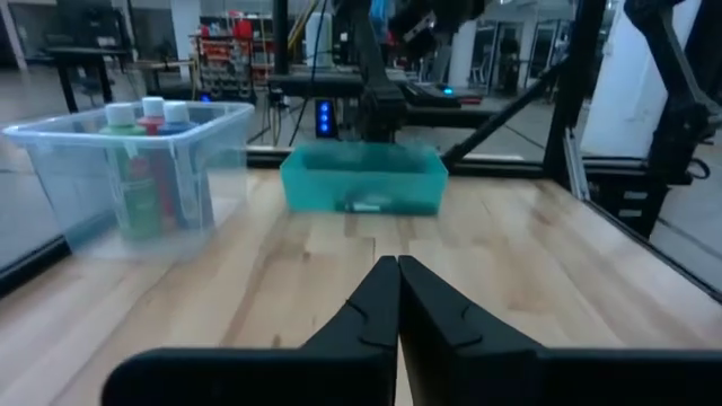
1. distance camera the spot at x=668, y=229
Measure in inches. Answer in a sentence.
From the lens, the spot at x=668, y=229 is about 101.1 inches away.
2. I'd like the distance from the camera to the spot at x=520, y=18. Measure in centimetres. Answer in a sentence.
From the lens, the spot at x=520, y=18 is about 384.3 centimetres away.
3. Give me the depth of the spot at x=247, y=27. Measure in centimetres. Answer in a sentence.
The spot at x=247, y=27 has a depth from the camera of 401.0 centimetres.
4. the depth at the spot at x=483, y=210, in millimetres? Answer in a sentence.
The spot at x=483, y=210 is at a depth of 591 millimetres.
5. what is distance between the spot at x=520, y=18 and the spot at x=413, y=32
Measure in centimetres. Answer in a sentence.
A straight line from the spot at x=520, y=18 to the spot at x=413, y=32 would be 414.8 centimetres long.
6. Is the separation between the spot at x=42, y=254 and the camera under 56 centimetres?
yes
